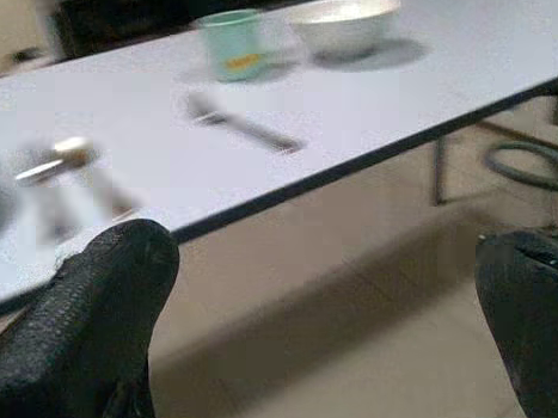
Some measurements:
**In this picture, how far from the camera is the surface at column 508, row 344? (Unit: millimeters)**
The camera is 87 millimeters from the surface at column 508, row 344.

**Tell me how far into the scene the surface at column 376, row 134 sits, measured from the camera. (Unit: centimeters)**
I'd estimate 42.7 centimeters.

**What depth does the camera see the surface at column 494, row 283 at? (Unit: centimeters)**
The depth is 9.1 centimeters.

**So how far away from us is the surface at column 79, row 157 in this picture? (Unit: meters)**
It's roughly 0.457 meters from the lens.

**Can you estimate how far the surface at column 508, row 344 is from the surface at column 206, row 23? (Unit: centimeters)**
That's roughly 59.3 centimeters.

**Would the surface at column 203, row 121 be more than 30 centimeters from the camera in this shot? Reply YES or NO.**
YES

